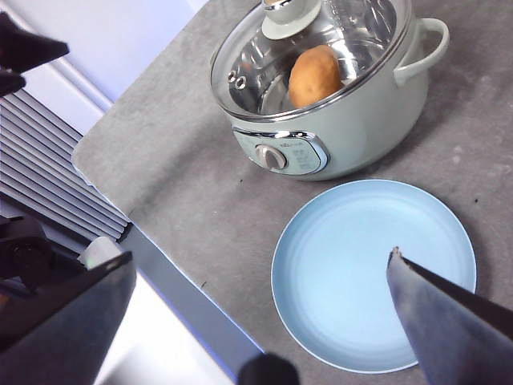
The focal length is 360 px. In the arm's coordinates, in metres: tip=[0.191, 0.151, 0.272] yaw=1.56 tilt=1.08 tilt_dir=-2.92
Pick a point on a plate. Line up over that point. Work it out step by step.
Plate: at (373, 273)
Where the gripper would land: below the image
Gap right in the image ≈ 0.018 m
Gap up in the image ≈ 0.102 m
Image right, in the arm's axes = (cos(yaw), sin(yaw)) = (cos(1.56), sin(1.56)) = (0.011, 1.000)
Image up, in the arm's axes = (-sin(yaw), cos(yaw)) = (-1.000, 0.011)
Move = gap right × image right + gap up × image up = 0.018 × (0.011, 1.000) + 0.102 × (-1.000, 0.011) = (-0.102, 0.019) m
New position = tip + move = (0.191, 0.151) + (-0.102, 0.019) = (0.089, 0.170) m
Distance to move = √((-0.102)² + 0.019²) = 0.104 m
Lined up before the move (within 0.02 m)? 0.104 ≥ 0.02, so no
